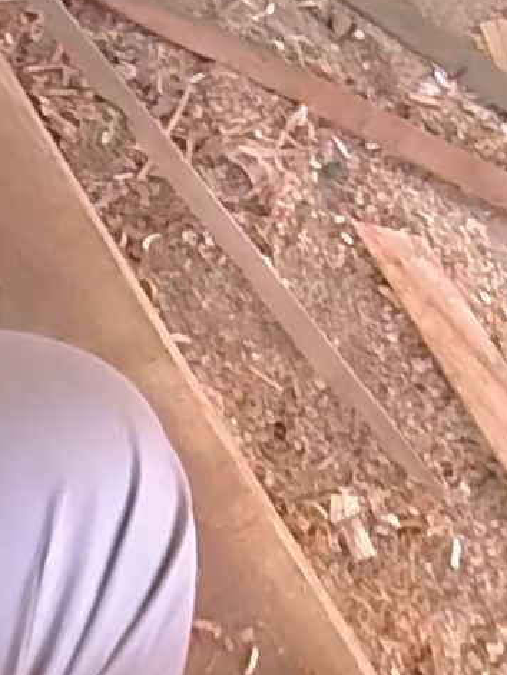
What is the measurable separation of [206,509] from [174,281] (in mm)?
170

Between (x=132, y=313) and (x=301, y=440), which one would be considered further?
(x=301, y=440)

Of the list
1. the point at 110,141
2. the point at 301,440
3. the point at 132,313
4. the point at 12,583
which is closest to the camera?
the point at 12,583

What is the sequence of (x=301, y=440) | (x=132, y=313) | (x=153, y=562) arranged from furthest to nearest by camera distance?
(x=301, y=440) > (x=132, y=313) > (x=153, y=562)

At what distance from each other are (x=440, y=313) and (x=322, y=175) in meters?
0.126

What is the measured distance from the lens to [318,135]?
1.798 feet

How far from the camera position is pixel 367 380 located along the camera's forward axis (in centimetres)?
51.1

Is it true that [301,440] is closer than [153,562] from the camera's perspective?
No

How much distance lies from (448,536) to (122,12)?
0.432m

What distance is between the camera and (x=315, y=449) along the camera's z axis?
507 mm

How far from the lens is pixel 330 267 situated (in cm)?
52.9

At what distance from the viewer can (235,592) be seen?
16.52 inches

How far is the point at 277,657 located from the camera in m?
0.409

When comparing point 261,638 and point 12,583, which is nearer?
point 12,583

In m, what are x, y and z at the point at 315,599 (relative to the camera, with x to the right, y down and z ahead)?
(0.032, 0.130, 0.417)

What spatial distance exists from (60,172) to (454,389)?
0.276m

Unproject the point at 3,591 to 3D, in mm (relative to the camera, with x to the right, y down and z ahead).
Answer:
(-85, 86, 297)

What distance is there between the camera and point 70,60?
0.586m

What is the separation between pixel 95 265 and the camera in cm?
47.3

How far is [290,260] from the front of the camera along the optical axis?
20.97 inches

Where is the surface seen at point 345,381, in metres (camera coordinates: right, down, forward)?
(0.059, 0.028, 0.511)

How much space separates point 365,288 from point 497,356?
0.094 m

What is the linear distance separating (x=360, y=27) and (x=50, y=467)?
406mm
